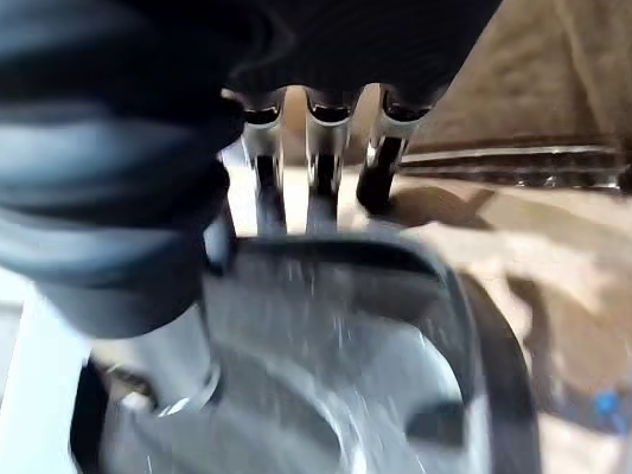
Input: Could you estimate how far point 177,303 is from the camera?
(A) 8.9 centimetres
(B) 5.5 centimetres
(C) 14.5 centimetres
Output: A
Input: What is the distance between the camera and point 87,218?
(A) 6.2 centimetres
(B) 2.7 centimetres
(C) 4.1 centimetres
(D) 9.5 centimetres
Output: A
Input: What's the camera depth reading for point 138,348?
(A) 9.1 centimetres
(B) 2.8 centimetres
(C) 5.1 centimetres
Output: A
Input: Compare the depth of point 187,344 and point 403,13. Which is farther?
(A) point 187,344
(B) point 403,13
Output: A
